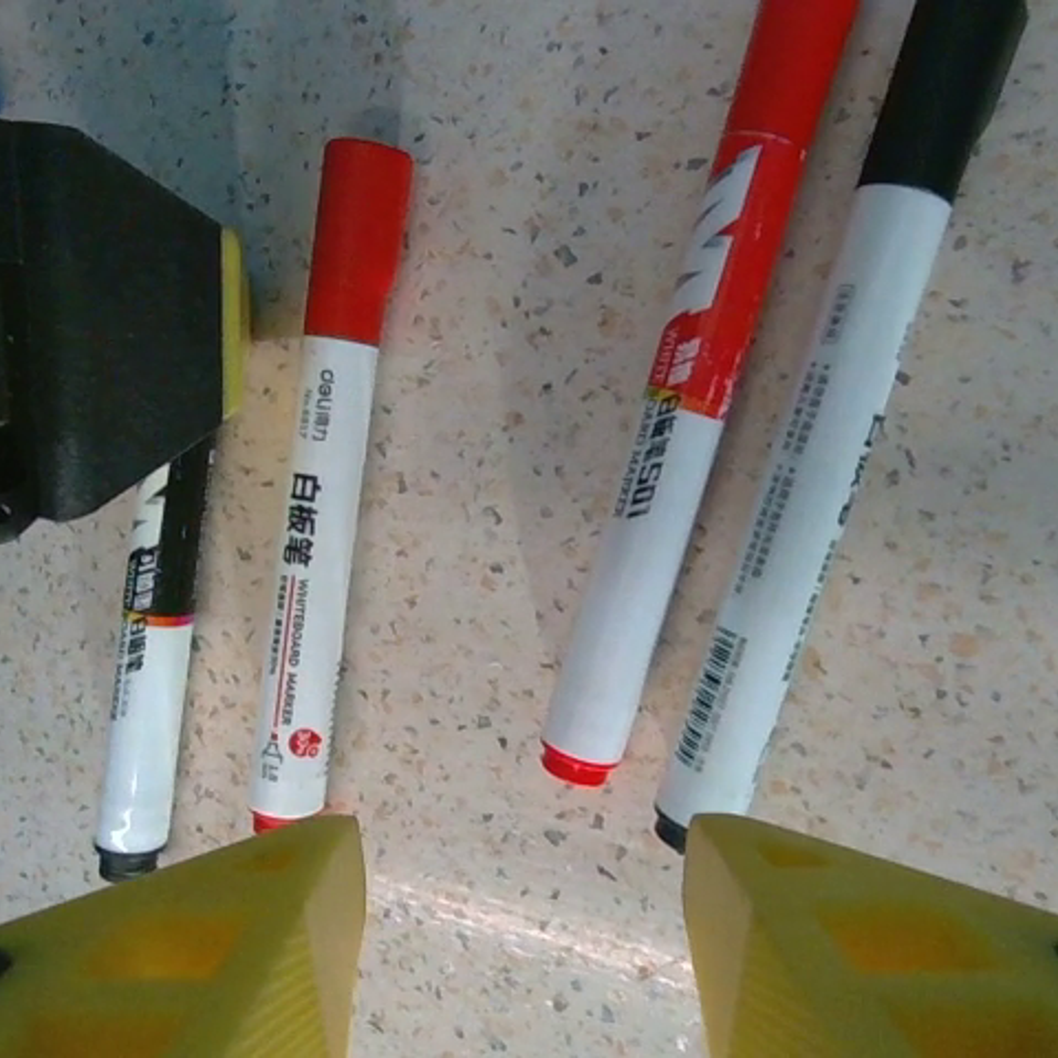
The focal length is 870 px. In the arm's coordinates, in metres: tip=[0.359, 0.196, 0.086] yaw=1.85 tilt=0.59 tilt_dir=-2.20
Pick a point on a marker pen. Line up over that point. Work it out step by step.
Marker pen: at (959, 42)
Going straight down, the gripper lands at: (673, 719)
Offset right in the picture ≈ 0.048 m
Offset up in the picture ≈ 0.107 m
Picture right, in the arm's axes = (cos(yaw), sin(yaw)) = (cos(1.85), sin(1.85)) = (-0.276, 0.961)
Picture up, in the arm's axes = (-sin(yaw), cos(yaw)) = (-0.961, -0.276)
Move = offset right × picture right + offset up × picture up = 0.048 × (-0.276, 0.961) + 0.107 × (-0.961, -0.276) = (-0.116, 0.017) m
New position = tip + move = (0.359, 0.196) + (-0.116, 0.017) = (0.243, 0.213) m
Length of the move = √((-0.116)² + 0.017²) = 0.117 m
Lined up to begin with (within 0.02 m)? 0.117 ≥ 0.02, so no
